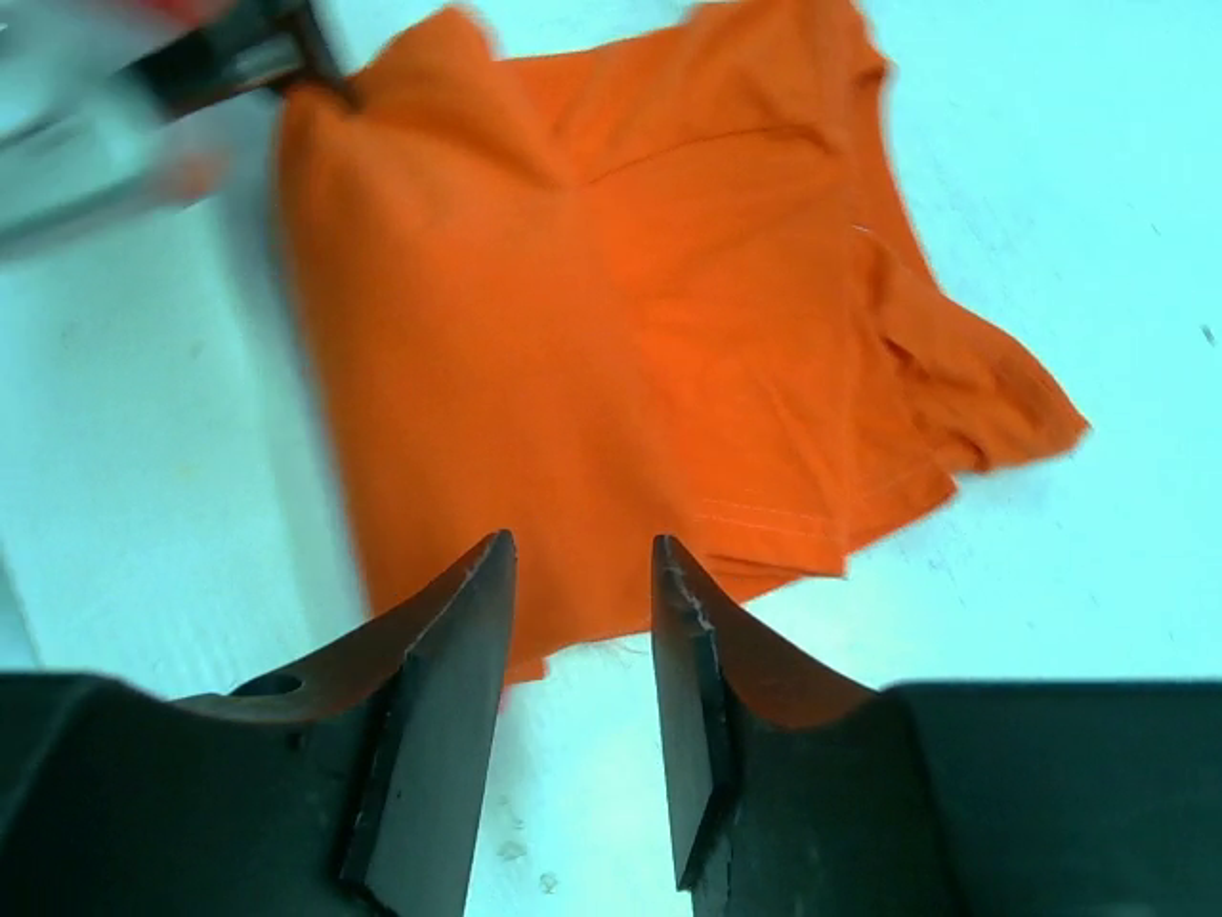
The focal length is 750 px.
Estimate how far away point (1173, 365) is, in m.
0.341
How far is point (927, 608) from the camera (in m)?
0.283
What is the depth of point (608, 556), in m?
0.210
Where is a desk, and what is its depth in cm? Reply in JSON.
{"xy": [1070, 174], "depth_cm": 35.4}
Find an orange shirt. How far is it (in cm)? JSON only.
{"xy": [611, 323], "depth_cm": 22.5}
